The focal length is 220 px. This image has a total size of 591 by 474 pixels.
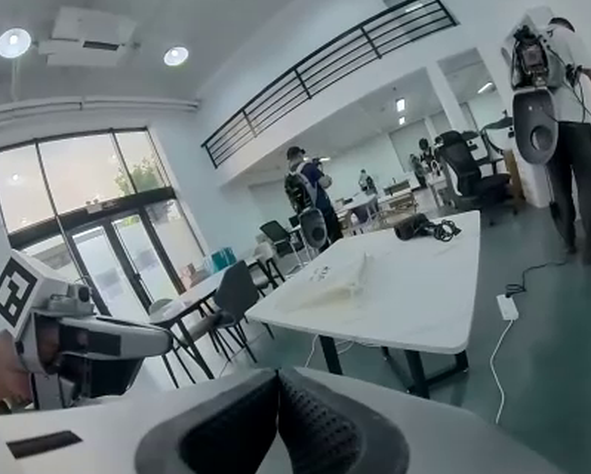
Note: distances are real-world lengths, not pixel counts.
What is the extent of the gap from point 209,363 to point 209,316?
621 millimetres

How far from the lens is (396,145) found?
21.631 feet

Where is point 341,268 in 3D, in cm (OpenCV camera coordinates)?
(14.7, 10.0, 70.3)

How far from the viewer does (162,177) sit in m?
4.845

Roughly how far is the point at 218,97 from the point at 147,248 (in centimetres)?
408.9

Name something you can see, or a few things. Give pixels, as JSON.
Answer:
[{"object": "person", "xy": [565, 135]}]

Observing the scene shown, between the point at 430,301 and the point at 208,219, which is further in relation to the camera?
the point at 208,219

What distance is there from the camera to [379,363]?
120.1 cm

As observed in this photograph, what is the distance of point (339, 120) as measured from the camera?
4690mm

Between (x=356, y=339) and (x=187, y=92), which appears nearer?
(x=356, y=339)

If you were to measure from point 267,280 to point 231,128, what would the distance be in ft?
14.473

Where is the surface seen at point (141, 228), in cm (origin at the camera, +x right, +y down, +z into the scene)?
(-320.5, -21.8, 410.3)

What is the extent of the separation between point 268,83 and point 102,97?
3453 mm

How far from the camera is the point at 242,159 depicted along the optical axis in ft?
17.529

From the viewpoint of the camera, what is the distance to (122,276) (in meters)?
3.519

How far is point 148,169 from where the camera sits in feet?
15.004

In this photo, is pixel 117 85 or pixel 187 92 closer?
pixel 117 85

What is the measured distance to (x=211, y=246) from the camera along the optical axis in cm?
513.9
